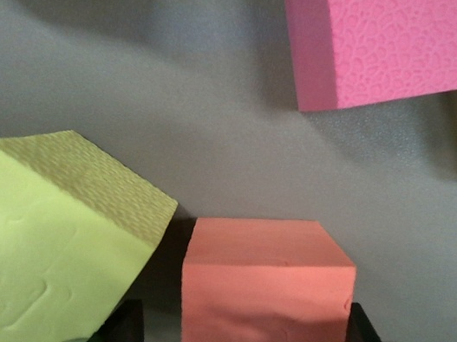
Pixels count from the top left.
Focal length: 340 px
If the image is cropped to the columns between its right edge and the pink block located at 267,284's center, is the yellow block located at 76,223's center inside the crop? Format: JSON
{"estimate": "no"}
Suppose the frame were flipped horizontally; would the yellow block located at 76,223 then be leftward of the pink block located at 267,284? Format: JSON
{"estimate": "no"}
